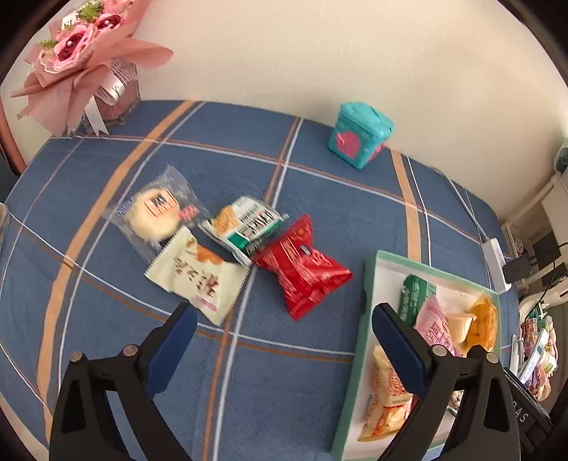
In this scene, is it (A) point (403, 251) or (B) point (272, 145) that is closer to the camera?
(A) point (403, 251)

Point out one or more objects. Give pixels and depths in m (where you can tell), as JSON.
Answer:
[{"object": "clear-wrapped bun", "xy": [154, 212]}, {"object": "green-and-white packet", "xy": [245, 225], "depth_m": 0.211}, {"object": "red packet", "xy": [302, 269], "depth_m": 0.183}, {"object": "cream packet", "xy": [200, 275], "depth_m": 0.186}, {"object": "teal toy box", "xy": [359, 134], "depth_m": 0.271}, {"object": "pink bouquet", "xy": [82, 53]}]

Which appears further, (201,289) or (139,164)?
(139,164)

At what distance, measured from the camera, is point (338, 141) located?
304 millimetres

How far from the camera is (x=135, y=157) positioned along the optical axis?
0.842ft

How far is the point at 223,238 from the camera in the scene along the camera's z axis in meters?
0.20

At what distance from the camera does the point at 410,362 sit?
0.07m

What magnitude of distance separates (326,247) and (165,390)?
22.6 centimetres

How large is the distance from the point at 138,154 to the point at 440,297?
1.604 feet

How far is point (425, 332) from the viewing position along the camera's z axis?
0.515 ft

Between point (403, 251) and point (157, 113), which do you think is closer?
point (403, 251)

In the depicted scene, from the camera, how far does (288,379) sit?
0.17 m

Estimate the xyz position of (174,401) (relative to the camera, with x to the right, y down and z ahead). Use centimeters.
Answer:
(-9.9, 14.5, 14.3)

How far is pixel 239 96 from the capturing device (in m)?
0.34

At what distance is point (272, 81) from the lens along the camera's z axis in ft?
1.02

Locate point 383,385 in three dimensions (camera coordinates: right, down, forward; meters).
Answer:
(0.090, 0.127, 0.149)

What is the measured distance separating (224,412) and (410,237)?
31.0cm

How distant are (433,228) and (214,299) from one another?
331 mm
